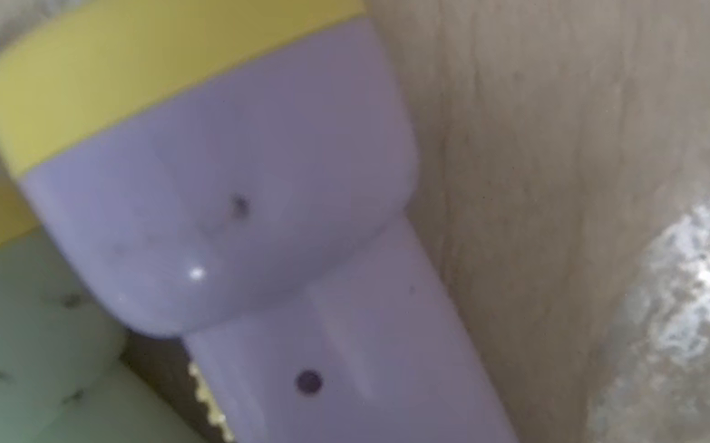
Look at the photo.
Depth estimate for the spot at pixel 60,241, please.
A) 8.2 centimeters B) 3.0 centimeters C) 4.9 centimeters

A

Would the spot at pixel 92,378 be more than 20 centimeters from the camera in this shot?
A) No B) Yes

A

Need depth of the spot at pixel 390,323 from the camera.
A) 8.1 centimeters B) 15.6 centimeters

A

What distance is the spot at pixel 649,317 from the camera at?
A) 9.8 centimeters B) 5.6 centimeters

A

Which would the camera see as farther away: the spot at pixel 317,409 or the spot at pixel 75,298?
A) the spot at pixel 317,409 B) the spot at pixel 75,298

B

